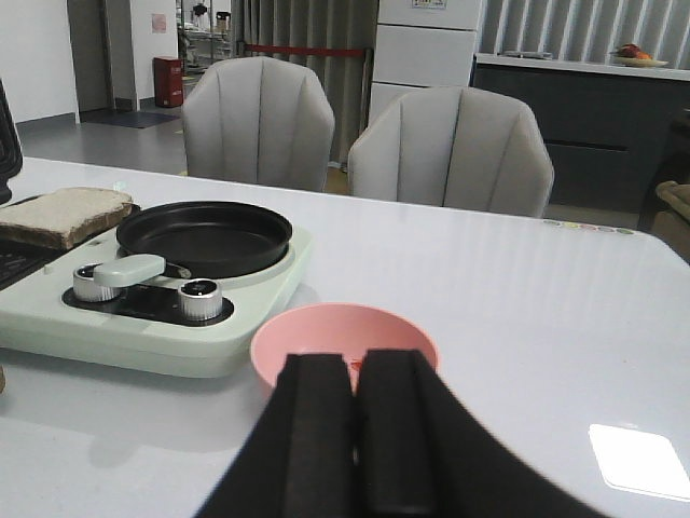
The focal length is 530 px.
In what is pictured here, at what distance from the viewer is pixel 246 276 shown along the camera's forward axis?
0.46 metres

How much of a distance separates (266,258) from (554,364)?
274 mm

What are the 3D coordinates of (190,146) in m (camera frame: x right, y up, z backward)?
(-0.480, 0.317, -1.683)

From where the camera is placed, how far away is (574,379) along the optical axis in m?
0.46

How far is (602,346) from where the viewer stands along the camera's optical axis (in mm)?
512

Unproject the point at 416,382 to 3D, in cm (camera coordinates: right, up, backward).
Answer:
(1.4, -2.5, -9.8)

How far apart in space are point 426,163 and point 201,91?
0.80 m

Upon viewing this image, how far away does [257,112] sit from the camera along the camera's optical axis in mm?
1777

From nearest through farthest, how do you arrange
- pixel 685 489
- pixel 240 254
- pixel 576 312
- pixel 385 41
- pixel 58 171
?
1. pixel 685 489
2. pixel 240 254
3. pixel 576 312
4. pixel 58 171
5. pixel 385 41

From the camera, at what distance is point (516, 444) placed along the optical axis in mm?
379

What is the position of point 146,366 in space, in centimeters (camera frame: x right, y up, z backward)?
(-14.2, -8.7, -38.6)

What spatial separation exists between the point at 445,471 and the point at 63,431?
0.36m

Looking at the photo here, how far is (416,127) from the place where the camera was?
1.31 m

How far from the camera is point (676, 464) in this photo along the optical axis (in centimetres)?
37.2

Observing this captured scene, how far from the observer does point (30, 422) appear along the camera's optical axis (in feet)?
1.20

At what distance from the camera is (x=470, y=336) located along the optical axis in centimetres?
51.2

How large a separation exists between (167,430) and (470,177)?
1.06 meters

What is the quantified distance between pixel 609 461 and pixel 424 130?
40.98 inches

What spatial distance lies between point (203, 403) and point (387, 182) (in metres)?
0.98

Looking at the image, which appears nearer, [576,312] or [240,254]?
[240,254]

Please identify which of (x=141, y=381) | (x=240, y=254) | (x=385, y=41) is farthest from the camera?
(x=385, y=41)

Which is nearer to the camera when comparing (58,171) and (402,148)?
(58,171)

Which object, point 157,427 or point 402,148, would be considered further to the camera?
point 402,148
